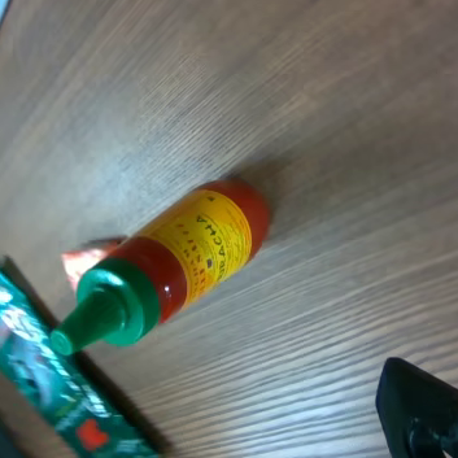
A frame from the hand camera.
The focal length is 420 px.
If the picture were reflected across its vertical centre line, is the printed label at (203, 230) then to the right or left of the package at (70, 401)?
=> Left.
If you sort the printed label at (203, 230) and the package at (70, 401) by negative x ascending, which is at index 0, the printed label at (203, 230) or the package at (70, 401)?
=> The printed label.
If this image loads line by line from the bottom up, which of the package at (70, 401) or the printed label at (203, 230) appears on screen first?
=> The package.
